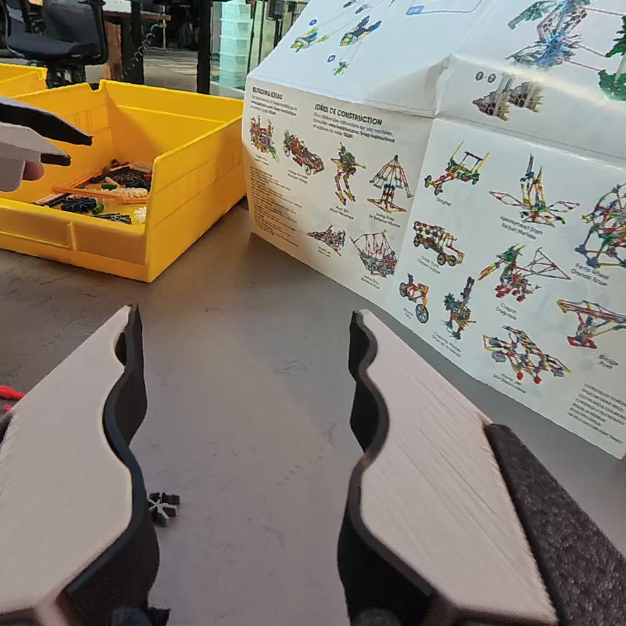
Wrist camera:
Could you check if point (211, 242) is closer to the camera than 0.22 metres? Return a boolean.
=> false
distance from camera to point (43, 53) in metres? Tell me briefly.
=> About 3.118 metres from the camera.
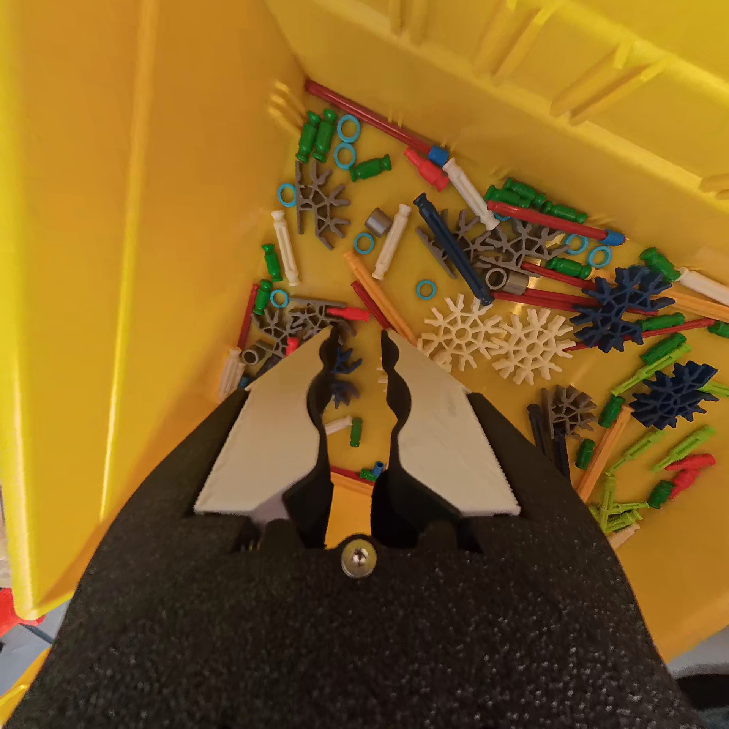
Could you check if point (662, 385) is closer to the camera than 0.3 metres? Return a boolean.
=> true
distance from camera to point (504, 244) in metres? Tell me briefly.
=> About 0.131 metres from the camera.
